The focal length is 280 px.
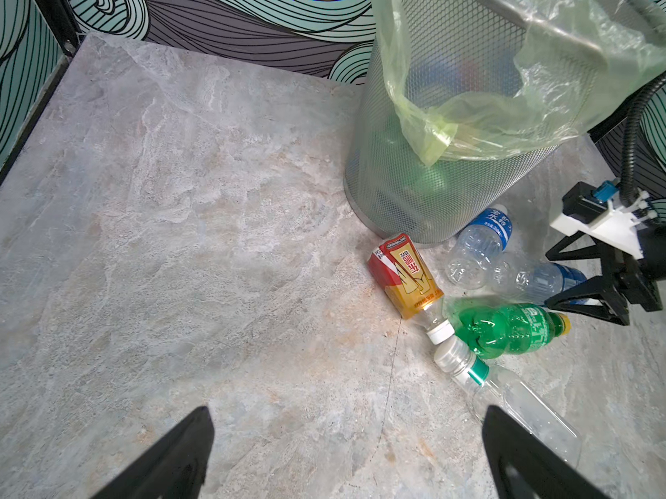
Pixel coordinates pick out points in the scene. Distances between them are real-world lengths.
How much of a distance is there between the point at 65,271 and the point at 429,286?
0.402 meters

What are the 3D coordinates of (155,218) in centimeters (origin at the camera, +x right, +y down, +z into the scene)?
(-22.1, -3.6, 36.5)

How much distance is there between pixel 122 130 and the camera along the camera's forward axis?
41.7 cm

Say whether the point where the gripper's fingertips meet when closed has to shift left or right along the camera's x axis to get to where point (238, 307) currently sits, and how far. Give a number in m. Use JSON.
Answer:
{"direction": "left", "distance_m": 0.114}

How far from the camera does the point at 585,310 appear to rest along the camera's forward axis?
0.330 meters

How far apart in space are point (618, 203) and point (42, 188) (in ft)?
2.122

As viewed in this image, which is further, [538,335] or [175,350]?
[538,335]

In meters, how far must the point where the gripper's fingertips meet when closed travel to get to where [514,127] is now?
0.235

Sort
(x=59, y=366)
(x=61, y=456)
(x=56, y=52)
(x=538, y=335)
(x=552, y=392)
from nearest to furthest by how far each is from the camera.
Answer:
(x=61, y=456) → (x=59, y=366) → (x=538, y=335) → (x=552, y=392) → (x=56, y=52)

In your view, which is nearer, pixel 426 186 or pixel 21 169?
pixel 426 186

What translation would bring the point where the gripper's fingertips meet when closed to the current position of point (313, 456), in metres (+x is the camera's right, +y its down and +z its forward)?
(-0.023, 0.142, 0.186)

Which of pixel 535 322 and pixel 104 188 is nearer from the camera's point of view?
pixel 535 322

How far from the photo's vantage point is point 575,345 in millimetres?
402

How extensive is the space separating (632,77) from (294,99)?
1.524 feet

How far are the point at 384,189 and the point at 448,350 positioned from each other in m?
0.197

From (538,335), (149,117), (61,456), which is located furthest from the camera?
(149,117)

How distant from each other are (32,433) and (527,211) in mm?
721

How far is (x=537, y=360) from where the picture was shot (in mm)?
378

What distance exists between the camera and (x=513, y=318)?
334mm

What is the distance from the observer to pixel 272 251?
0.376 metres

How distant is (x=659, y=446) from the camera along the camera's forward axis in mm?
354

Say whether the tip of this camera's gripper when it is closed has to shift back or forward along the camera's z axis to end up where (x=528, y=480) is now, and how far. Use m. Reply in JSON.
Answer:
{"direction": "back", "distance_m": 0.024}

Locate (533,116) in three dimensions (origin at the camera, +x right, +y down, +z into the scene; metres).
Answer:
(0.149, -0.092, 0.202)

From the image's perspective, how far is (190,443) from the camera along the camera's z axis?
79mm

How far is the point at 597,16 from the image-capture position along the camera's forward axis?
0.153 m

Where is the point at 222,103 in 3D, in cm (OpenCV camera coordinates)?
(-18.1, -22.5, 48.2)

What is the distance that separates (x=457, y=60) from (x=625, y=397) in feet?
1.648
